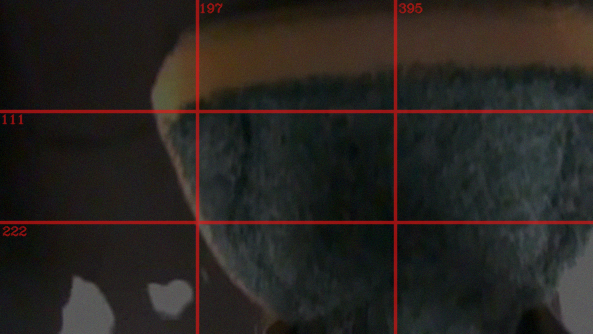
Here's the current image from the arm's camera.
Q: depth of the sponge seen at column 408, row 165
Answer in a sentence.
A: Looking through the camera, the sponge seen at column 408, row 165 is about 6.7 centimeters away.
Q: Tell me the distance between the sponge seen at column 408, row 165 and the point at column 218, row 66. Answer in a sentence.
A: In the real scene, the sponge seen at column 408, row 165 and the point at column 218, row 66 are separated by 2.3 centimeters, point to point.
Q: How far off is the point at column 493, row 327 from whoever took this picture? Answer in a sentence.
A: Relative to the camera, the point at column 493, row 327 sits at a depth of 7.6 centimeters.
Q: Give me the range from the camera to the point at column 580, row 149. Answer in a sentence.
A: Seen from the camera, the point at column 580, row 149 lies at a depth of 6.6 centimeters.
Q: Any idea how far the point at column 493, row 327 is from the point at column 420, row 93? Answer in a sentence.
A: The real-world distance between the point at column 493, row 327 and the point at column 420, row 93 is approximately 3.2 centimeters.
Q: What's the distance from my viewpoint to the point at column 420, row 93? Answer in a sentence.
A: Judging by eye, the point at column 420, row 93 is 6.3 centimeters from the camera.
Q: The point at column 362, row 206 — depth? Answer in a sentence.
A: The camera sees the point at column 362, row 206 at a depth of 7.0 centimeters.
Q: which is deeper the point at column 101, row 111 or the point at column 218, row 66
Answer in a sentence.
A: From the camera's viewpoint, the farther of the point at column 101, row 111 and the point at column 218, row 66 is the point at column 101, row 111.
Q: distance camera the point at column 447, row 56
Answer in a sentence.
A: The camera sees the point at column 447, row 56 at a depth of 6.4 centimeters.
